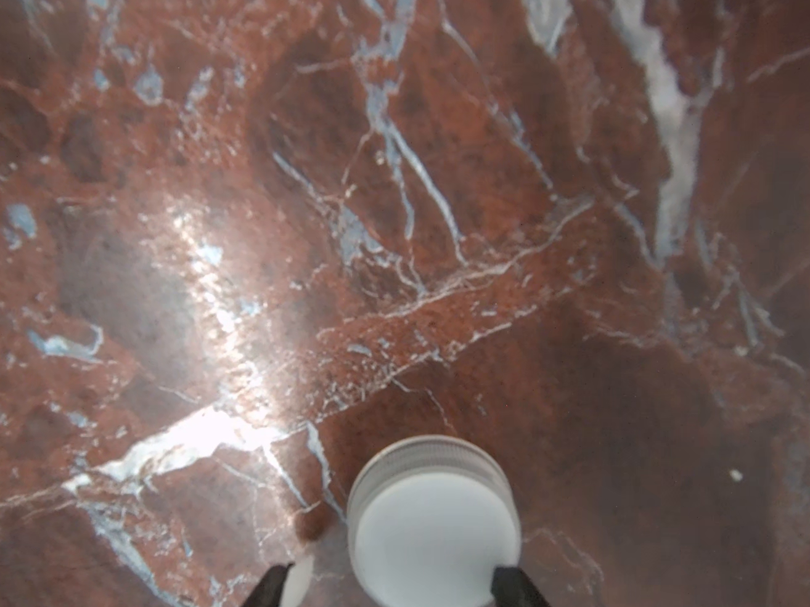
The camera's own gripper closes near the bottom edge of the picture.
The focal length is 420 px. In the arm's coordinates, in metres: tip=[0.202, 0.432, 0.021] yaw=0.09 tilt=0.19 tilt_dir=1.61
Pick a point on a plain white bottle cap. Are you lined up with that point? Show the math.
Plain white bottle cap: pixel (431, 506)
Spot straight below the gripper: (393, 583)
Error right in the picture ≈ 0.008 m
Error up in the picture ≈ 0.020 m
Picture right, in the arm's axes = (cos(yaw), sin(yaw)) = (cos(0.09), sin(0.09)) = (0.996, 0.090)
Picture up, in the arm's axes = (-sin(yaw), cos(yaw)) = (-0.090, 0.996)
Move = error right · picture right + error up · picture up = 0.008 · (0.996, 0.090) + 0.020 · (-0.090, 0.996) = (0.006, 0.021) m
Goal = tip + move = (0.202, 0.432) + (0.006, 0.021) = (0.208, 0.453) m
Length of the move = √(0.006² + 0.021²) = 0.022 m
Lined up (within 0.02 m)? 0.022 ≥ 0.02, so no
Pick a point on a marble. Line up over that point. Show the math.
Marble: pixel (221, 228)
Spot straight below the gripper: (393, 583)
Error right in the picture ≈ -0.036 m
Error up in the picture ≈ 0.072 m
Picture right, in the arm's axes = (cos(yaw), sin(yaw)) = (cos(0.09), sin(0.09)) = (0.996, 0.090)
Picture up, in the arm's axes = (-sin(yaw), cos(yaw)) = (-0.090, 0.996)
Move = error right · picture right + error up · picture up = -0.036 · (0.996, 0.090) + 0.072 · (-0.090, 0.996) = (-0.042, 0.068) m
Goal = tip + move = (0.202, 0.432) + (-0.042, 0.068) = (0.160, 0.500) m
Length of the move = √((-0.042)² + 0.068²) = 0.080 m
Lined up before the move (within 0.02 m)? 0.080 ≥ 0.02, so no
